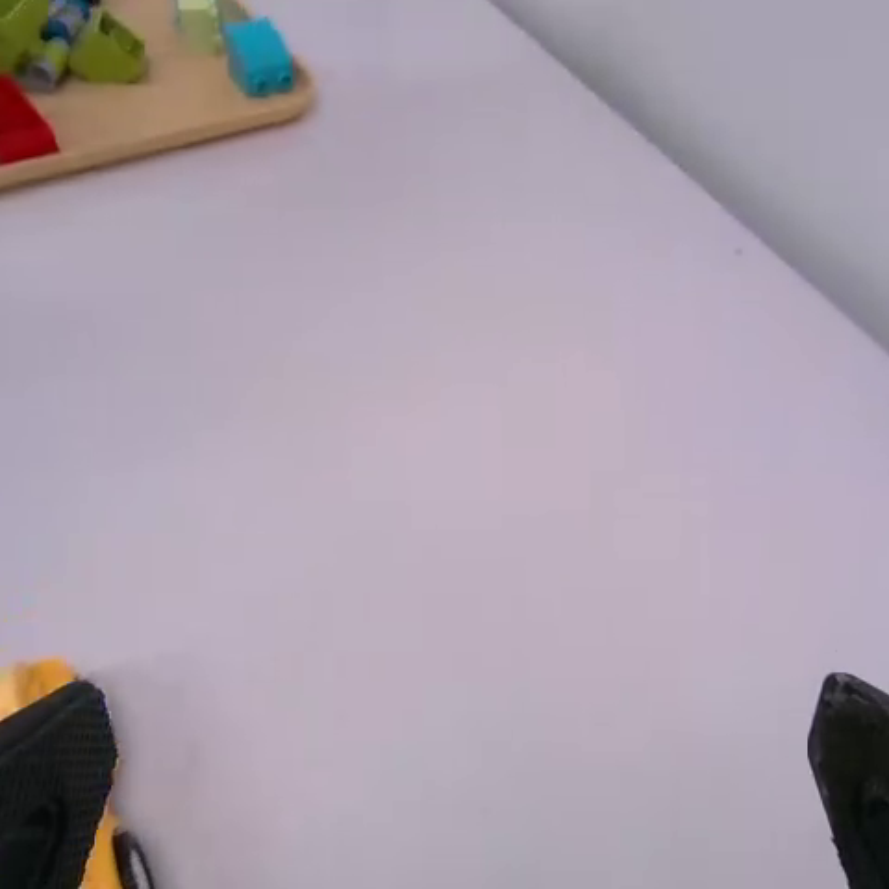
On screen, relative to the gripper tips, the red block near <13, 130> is higher.
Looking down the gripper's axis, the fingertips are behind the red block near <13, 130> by 34 cm.
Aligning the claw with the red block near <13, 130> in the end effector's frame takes 23 cm to the left and 6 cm up.
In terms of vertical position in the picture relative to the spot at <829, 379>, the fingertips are further down.
